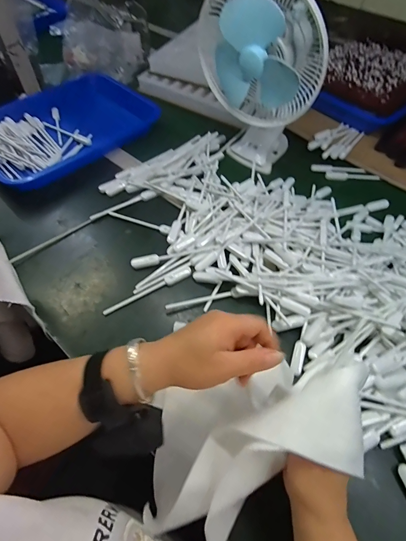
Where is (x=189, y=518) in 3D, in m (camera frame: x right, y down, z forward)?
(-0.013, 0.229, 0.302)

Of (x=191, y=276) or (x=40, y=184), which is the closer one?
(x=191, y=276)

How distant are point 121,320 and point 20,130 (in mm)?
496

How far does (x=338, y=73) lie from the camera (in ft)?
2.270

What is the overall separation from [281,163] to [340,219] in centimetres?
19.2

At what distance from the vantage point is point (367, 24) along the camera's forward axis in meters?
1.056

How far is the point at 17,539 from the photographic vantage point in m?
0.212

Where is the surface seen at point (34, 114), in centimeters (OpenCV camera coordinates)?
(-39.1, -36.2, 70.8)

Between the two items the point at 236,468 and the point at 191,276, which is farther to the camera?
the point at 191,276

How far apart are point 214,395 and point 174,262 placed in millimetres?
207

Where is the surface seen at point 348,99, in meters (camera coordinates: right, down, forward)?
(0.326, -0.383, 0.685)

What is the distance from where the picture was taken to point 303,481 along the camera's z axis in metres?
0.277

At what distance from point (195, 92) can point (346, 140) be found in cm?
37.5

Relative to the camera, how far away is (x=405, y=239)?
53.7 cm

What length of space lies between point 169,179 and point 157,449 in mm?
435

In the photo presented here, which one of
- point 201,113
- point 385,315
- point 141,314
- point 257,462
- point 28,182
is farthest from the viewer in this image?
point 201,113

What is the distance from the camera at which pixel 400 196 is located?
23.77 inches

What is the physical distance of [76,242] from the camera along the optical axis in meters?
0.536

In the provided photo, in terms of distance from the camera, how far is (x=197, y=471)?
0.307 meters

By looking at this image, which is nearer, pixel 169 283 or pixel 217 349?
pixel 217 349

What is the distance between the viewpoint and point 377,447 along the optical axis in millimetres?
379

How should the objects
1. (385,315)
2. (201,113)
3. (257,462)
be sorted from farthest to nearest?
(201,113) > (385,315) > (257,462)

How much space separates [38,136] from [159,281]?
1.501 feet
